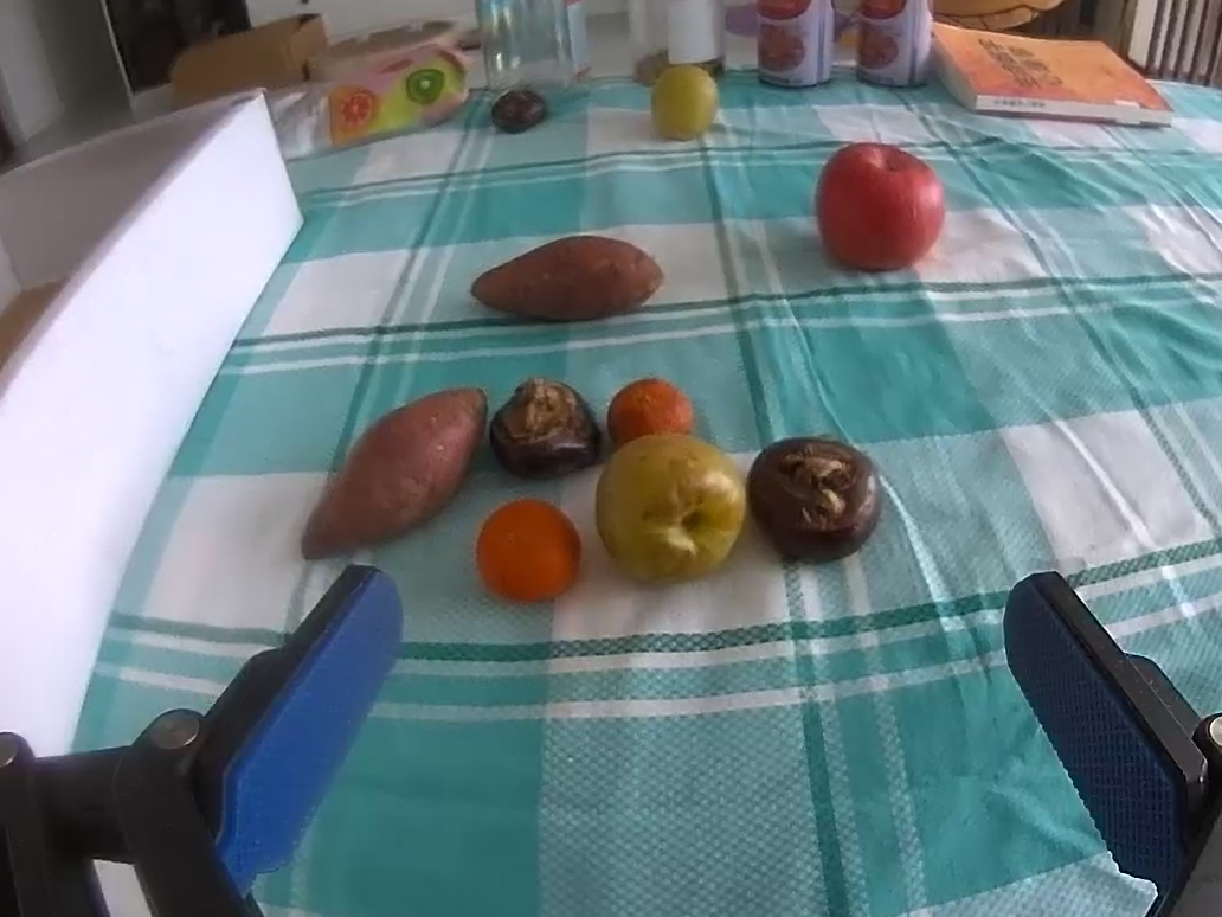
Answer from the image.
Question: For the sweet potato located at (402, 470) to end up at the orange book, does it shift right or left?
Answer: right

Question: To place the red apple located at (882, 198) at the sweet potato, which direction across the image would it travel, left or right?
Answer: left

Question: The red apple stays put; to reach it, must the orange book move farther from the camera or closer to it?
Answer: closer

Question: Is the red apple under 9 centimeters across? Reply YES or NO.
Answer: YES

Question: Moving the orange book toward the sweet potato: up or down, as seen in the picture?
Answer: down

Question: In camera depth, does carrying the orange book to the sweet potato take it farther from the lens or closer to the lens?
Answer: closer

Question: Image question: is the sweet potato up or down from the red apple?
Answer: down

